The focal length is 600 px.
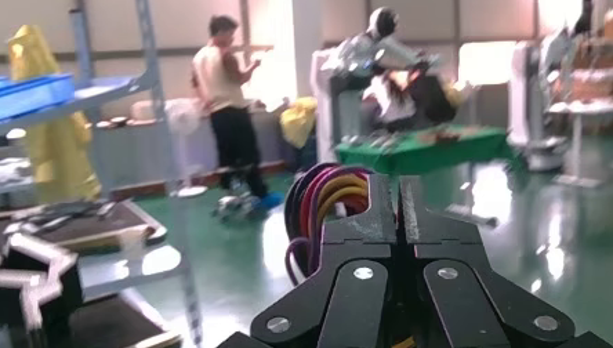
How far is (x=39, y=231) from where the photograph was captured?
6.298 ft

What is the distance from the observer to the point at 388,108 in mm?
8105

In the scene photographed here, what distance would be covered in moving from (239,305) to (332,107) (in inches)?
84.42

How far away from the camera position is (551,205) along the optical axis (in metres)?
5.004

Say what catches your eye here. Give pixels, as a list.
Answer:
- wires (319, 202)

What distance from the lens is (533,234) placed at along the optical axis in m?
4.307

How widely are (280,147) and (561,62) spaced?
3.393 m

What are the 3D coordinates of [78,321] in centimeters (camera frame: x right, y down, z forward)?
(-78.2, 50.8, 213.0)

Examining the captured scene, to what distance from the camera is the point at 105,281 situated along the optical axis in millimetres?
1606

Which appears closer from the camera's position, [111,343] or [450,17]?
[111,343]

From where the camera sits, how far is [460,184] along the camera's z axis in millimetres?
5999

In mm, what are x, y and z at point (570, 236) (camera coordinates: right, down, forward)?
(1901, 451, 4169)

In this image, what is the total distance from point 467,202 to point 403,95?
3.247 metres

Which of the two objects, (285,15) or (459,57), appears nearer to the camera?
(285,15)

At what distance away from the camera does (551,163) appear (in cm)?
648.6

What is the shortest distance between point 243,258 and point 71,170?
1407mm

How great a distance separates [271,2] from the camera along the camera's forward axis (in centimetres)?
726.7
